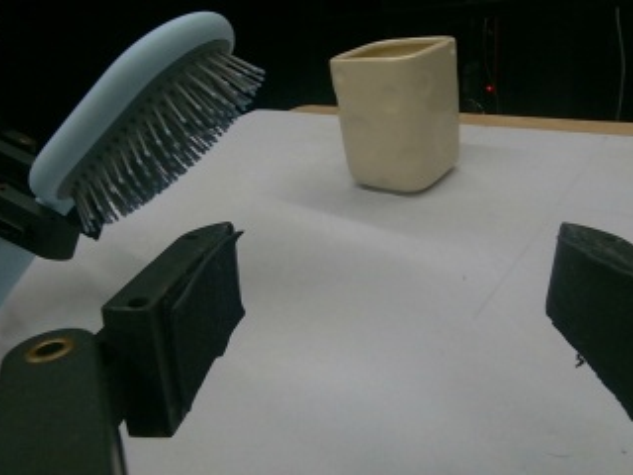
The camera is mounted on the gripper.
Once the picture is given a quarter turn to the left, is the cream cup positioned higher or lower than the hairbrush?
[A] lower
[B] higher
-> [B]
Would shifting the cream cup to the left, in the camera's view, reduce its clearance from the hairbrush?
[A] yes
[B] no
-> [A]
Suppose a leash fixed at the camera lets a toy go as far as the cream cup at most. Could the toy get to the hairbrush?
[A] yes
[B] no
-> [A]
